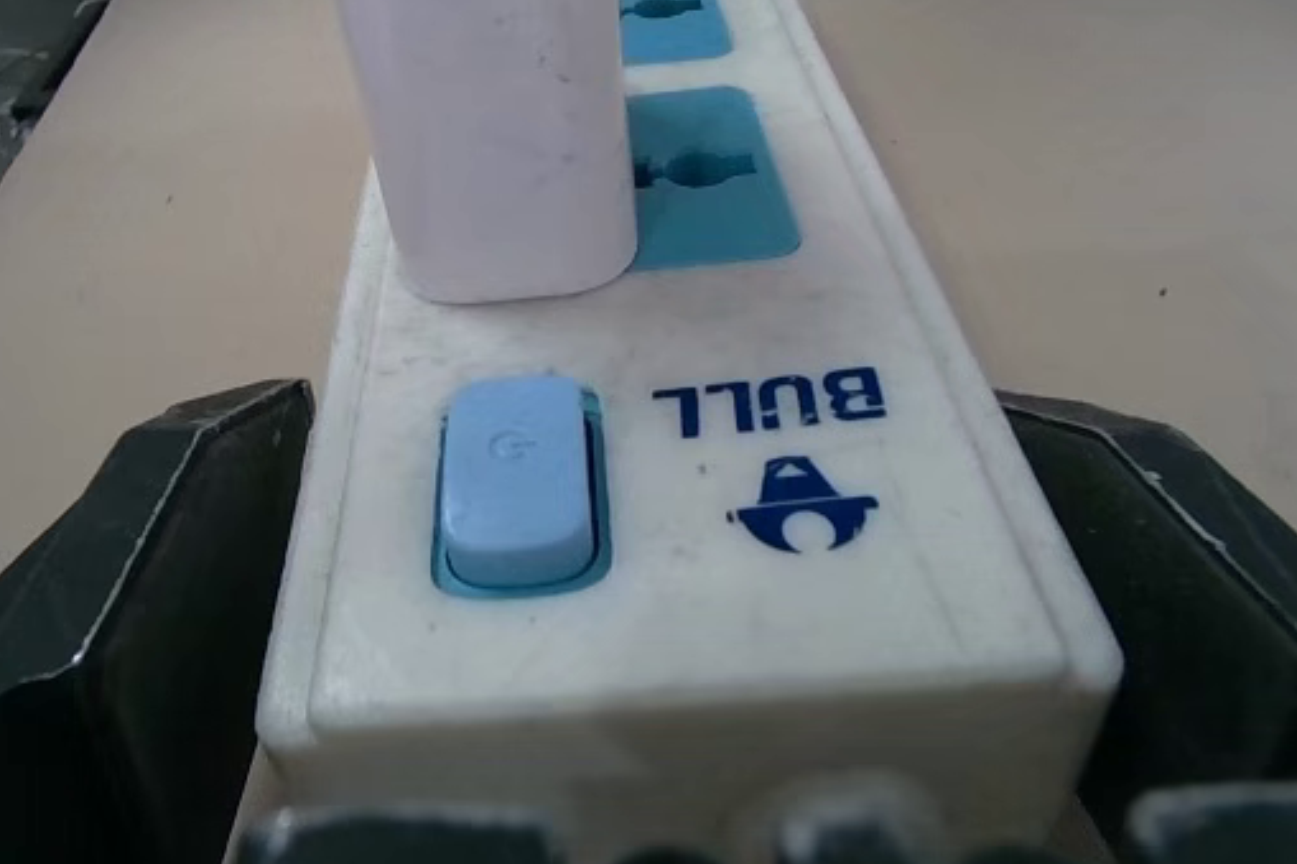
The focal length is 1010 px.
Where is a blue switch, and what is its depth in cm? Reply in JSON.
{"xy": [515, 482], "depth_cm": 7.2}
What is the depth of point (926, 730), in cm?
6.5
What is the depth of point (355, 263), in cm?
9.8
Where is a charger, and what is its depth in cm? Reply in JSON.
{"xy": [465, 8], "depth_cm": 7.5}
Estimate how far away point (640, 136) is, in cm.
10.9
